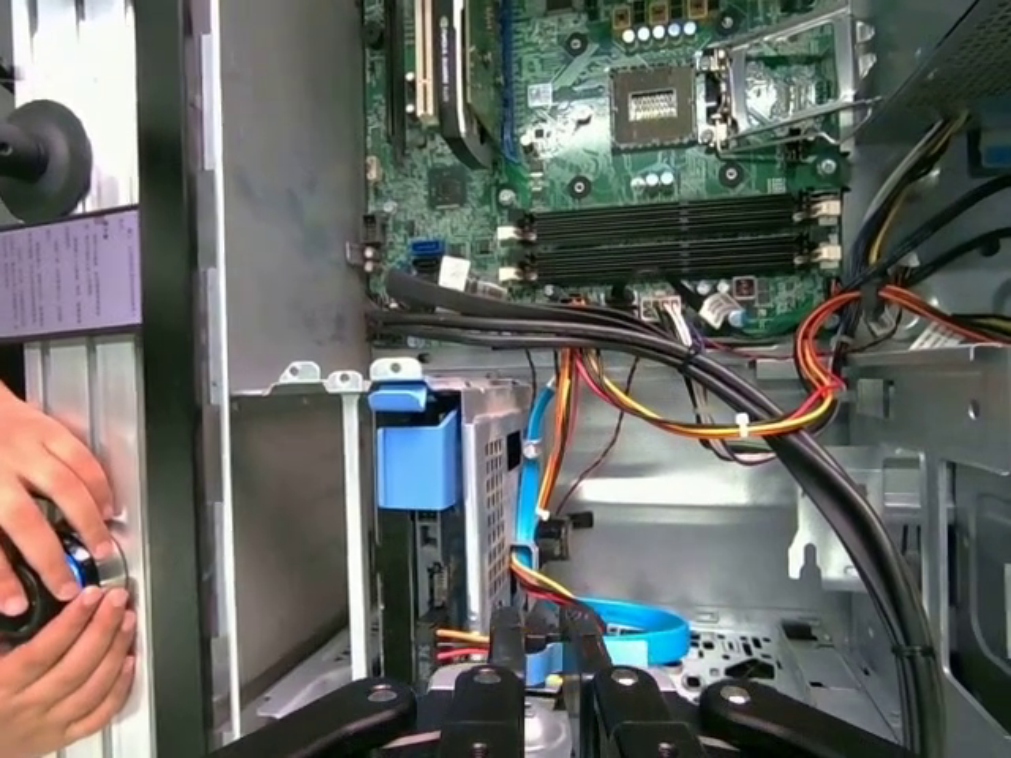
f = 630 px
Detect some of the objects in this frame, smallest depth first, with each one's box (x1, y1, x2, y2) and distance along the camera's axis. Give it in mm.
open metal computer case: [9, 0, 1011, 758], 239 mm
black cable bundle: [370, 272, 945, 758], 262 mm
black cable bundle: [844, 175, 1011, 291], 266 mm
black cable bundle: [899, 227, 1011, 289], 287 mm
black RAM module: [520, 194, 817, 286], 301 mm
green computer motherboard: [362, 0, 847, 335], 325 mm
purple paper sheet: [0, 208, 141, 340], 405 mm

